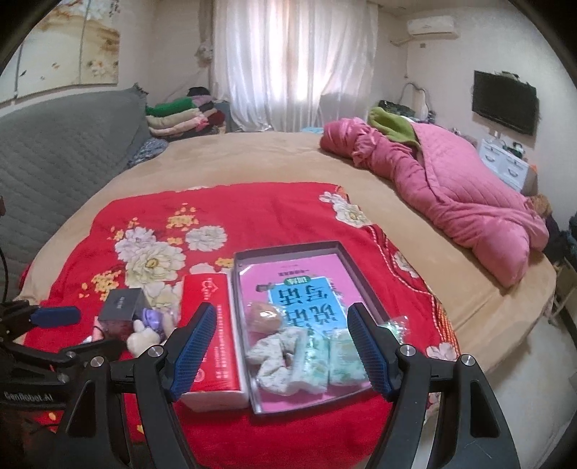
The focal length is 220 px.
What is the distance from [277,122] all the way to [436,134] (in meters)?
2.11

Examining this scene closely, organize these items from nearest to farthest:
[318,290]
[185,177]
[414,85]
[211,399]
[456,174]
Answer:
[211,399], [318,290], [456,174], [185,177], [414,85]

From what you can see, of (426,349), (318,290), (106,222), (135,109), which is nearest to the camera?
(426,349)

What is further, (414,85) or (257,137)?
(414,85)

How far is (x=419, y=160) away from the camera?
2.583 feet

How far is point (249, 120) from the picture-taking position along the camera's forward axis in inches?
94.09

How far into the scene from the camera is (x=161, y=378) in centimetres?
6.3

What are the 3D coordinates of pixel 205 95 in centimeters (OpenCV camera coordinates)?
(-89.4, -171.3, 198.7)

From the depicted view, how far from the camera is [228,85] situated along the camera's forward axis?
2110 mm

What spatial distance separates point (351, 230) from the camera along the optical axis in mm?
523

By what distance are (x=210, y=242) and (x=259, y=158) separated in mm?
693

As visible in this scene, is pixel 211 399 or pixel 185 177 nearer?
pixel 211 399

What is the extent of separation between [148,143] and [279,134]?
1.04 meters

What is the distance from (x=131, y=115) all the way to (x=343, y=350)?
1.83 meters

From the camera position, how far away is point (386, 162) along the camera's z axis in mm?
833

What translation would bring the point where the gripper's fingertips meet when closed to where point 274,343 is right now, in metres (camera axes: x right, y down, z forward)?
(-0.014, 0.095, 0.153)

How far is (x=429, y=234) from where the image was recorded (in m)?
0.56

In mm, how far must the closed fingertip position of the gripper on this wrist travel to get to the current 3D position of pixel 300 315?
235

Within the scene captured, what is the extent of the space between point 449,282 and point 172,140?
6.740ft

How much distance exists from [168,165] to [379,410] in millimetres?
1255

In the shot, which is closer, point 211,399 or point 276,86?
point 211,399

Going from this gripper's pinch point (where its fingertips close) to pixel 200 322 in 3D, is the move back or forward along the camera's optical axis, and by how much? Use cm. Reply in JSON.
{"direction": "back", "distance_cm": 3.2}

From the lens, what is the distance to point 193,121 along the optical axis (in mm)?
1571

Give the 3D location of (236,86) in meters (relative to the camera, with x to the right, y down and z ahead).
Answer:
(-0.577, -1.915, 2.120)

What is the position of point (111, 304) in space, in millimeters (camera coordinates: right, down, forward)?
(-284, 94, 277)

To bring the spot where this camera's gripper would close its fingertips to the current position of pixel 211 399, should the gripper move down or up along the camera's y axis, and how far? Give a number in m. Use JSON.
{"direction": "down", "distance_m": 0.127}

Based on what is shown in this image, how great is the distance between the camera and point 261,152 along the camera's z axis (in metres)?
1.15
